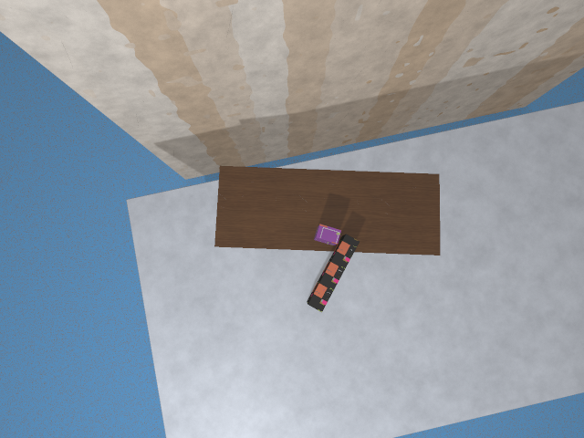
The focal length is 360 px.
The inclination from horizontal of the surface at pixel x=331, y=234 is 0°.
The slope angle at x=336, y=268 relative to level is 0°.
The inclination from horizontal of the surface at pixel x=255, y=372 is 0°.
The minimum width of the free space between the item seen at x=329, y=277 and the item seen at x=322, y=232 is 1 cm.
